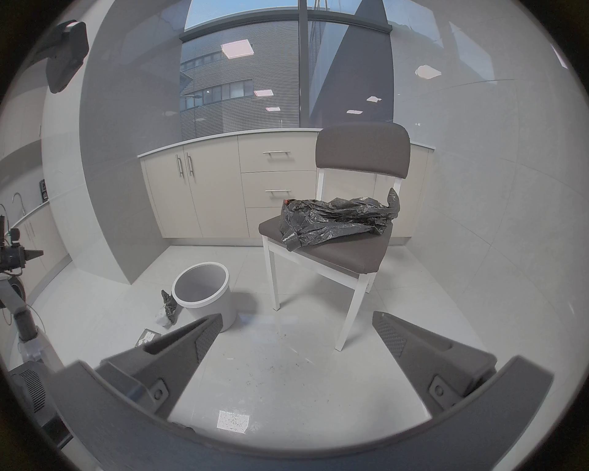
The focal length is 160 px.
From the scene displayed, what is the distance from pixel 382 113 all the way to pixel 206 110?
161.1 centimetres

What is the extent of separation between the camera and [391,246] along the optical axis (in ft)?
3.838

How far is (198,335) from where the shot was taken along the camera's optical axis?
6.4 cm

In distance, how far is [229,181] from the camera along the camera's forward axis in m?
0.907

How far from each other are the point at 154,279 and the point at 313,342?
1.058 meters

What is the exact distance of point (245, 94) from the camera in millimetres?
1076

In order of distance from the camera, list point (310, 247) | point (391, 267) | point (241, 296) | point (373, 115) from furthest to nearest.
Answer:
point (373, 115) → point (391, 267) → point (241, 296) → point (310, 247)

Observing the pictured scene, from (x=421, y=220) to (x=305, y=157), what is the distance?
0.931 meters

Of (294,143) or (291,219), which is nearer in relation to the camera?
(291,219)

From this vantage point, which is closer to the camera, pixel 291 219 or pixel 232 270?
pixel 291 219

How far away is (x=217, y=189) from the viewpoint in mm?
928

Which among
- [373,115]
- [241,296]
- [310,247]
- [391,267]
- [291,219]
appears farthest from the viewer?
[373,115]

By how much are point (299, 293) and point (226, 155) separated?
885mm

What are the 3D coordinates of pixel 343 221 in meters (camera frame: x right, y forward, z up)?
(0.141, 0.442, 0.043)

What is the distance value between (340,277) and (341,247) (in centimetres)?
8.6

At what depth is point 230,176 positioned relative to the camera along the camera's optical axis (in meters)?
0.891

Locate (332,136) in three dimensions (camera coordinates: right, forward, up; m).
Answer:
(0.160, 0.586, 0.413)

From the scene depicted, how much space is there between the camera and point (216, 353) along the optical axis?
0.505 metres

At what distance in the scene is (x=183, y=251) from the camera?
3.683 ft

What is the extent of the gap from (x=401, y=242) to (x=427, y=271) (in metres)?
0.330

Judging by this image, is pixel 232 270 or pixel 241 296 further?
pixel 232 270

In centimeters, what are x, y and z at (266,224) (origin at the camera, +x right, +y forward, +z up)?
(-9.1, 51.7, 4.0)

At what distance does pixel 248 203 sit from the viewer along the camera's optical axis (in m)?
0.975
